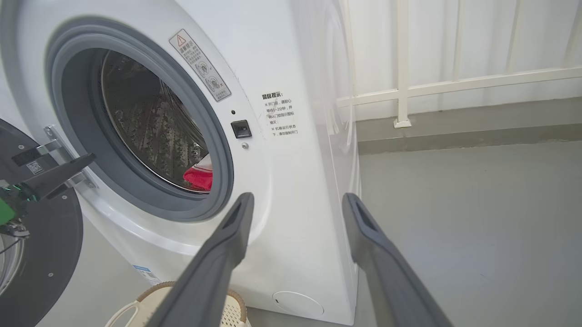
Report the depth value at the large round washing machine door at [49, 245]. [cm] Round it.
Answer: 38 centimeters
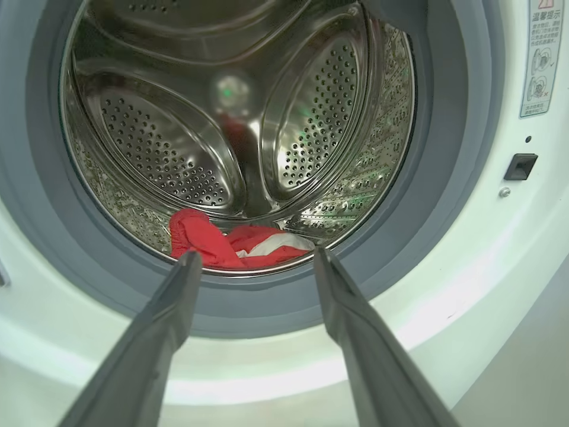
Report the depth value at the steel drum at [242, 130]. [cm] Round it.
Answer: 50 centimeters
